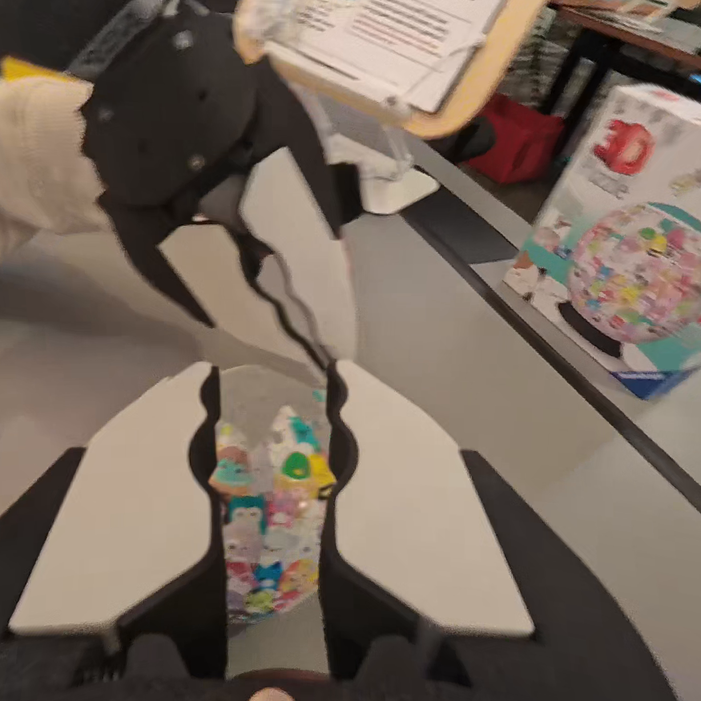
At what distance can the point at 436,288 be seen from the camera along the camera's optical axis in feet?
1.75

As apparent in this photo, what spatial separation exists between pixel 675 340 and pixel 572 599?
44.3 cm

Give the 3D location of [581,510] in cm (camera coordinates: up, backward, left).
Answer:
(-12.1, -35.7, -16.4)

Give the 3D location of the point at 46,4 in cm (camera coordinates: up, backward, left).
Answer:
(8.1, -10.9, 7.3)

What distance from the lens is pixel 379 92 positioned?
521 millimetres

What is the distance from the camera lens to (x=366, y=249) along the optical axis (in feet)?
1.84

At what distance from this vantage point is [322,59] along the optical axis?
55.9cm

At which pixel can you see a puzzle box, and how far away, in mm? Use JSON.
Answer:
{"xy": [672, 280], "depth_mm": 438}

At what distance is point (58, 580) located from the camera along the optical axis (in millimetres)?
57

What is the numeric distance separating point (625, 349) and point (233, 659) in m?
0.43

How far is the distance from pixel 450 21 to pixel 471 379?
356 mm

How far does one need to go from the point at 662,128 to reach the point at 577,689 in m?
0.47

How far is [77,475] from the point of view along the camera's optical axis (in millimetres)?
76

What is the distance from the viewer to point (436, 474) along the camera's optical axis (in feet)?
0.29

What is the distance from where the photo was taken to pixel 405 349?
0.45 metres
